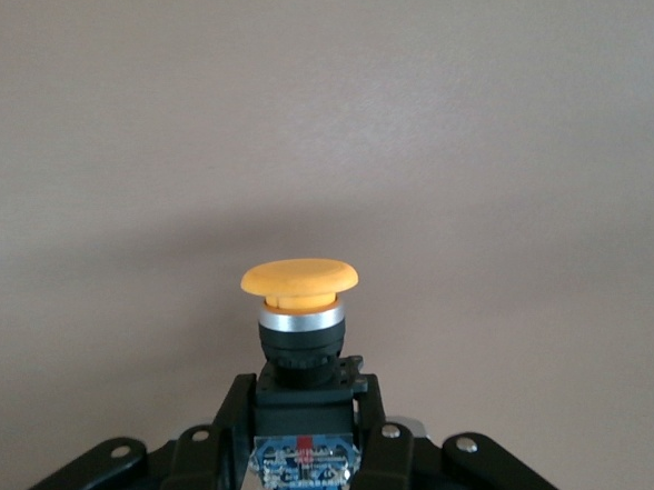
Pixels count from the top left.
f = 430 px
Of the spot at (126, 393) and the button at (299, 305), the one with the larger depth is the spot at (126, 393).
